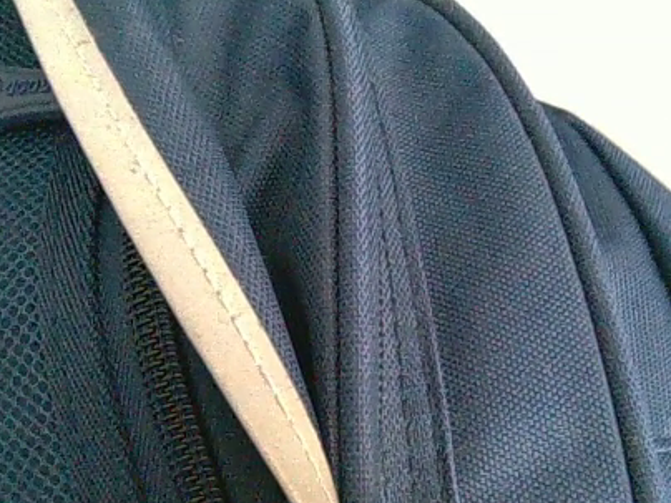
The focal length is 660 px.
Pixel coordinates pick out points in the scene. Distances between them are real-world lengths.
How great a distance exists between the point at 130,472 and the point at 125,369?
16 mm

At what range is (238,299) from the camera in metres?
0.079

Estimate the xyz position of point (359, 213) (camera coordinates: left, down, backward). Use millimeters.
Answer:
(-3, -5, -91)

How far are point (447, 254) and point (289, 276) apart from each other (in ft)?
0.093

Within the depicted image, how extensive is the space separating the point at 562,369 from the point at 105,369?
0.071 meters

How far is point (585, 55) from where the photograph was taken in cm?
74.4

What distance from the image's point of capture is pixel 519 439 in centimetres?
9.5

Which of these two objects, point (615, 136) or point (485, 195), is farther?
point (615, 136)

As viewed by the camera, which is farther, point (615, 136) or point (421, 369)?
point (615, 136)

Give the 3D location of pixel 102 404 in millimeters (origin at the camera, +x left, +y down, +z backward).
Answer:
(36, 23, -99)

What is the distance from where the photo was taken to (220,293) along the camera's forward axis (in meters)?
0.077

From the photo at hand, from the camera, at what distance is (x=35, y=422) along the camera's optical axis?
0.100 meters

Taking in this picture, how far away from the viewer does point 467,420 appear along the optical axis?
95 mm

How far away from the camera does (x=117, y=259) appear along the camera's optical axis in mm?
103

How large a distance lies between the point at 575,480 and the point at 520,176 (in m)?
0.049

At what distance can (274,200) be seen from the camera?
0.324 ft
